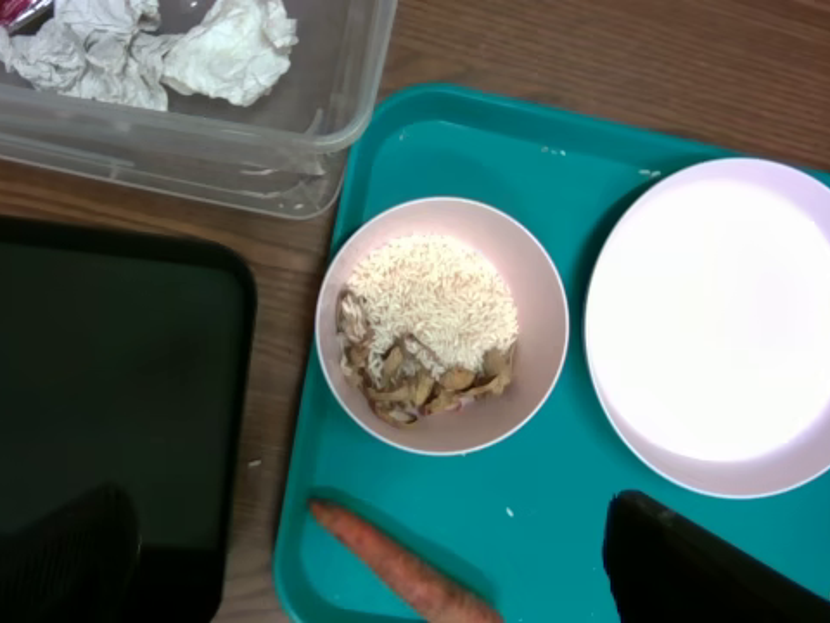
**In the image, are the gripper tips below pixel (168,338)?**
Yes.

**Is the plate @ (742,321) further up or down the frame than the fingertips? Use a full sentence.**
The plate @ (742,321) is further up in the frame.

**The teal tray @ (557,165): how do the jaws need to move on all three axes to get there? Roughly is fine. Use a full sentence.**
The end effector reaches the teal tray with its fingertips after moving 10 centimetres to the right, 1 centimetre up and 25 centimetres forward.

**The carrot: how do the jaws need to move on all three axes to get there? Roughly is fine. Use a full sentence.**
The end effector reaches the carrot with its fingertips after moving 3 centimetres to the right, 18 centimetres down and 12 centimetres forward.

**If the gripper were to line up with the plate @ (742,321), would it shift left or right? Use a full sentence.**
To reach the plate @ (742,321), the hand has to go right.

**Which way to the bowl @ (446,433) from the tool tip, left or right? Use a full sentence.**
Horizontally, the bowl @ (446,433) is offset from the gripper to the right.

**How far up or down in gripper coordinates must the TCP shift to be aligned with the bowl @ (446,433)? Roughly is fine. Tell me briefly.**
It's 10 centimetres down.

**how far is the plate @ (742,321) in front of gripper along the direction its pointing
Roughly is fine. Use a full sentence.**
The fingertips would draw level with the plate @ (742,321) after a forward move of 22 centimetres.

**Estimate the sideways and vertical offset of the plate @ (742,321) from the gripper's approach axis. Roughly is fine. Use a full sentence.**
The gripper should go 22 centimetres to the right and 8 centimetres down.

